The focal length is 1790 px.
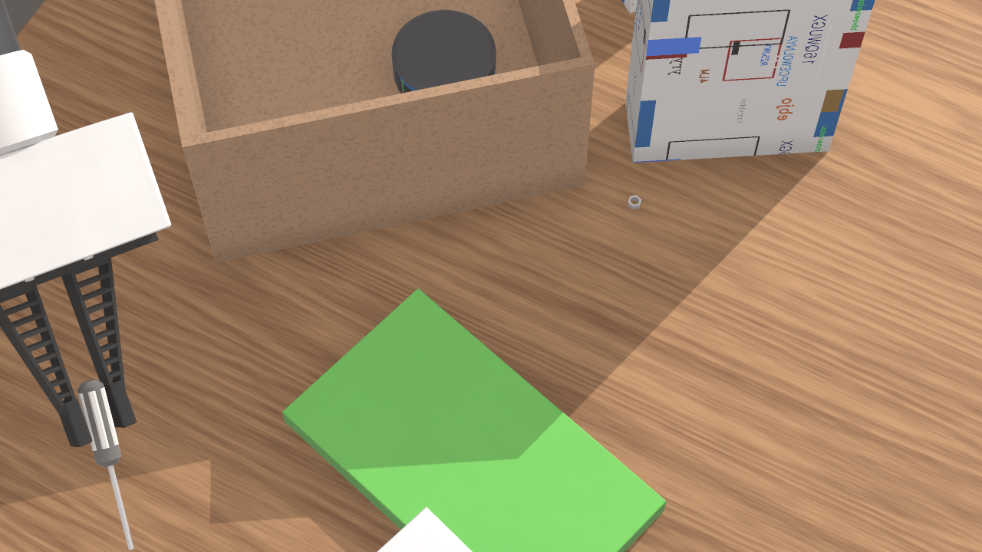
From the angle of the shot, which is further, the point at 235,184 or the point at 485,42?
the point at 485,42

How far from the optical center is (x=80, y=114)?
1.476 meters

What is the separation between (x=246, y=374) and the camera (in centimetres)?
136.4

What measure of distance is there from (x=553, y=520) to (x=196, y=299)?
334 millimetres

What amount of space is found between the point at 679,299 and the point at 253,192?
1.108 ft

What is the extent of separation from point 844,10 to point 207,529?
59.3 cm

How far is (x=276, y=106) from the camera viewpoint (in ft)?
4.840

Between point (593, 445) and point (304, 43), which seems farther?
point (304, 43)

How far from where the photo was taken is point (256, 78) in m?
1.489

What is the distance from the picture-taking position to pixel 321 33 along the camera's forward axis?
151.0 centimetres

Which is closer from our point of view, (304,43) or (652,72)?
(652,72)

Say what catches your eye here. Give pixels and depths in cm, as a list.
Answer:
- can (442, 50): 145.9 cm

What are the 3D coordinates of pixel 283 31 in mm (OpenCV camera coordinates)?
(-175, -206, 1511)

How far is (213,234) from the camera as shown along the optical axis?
137.2 centimetres

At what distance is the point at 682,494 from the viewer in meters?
1.318

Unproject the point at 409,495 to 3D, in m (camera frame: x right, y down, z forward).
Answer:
(-0.059, 0.159, 1.295)

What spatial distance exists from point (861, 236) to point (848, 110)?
4.67 inches

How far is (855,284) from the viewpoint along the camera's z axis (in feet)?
4.591
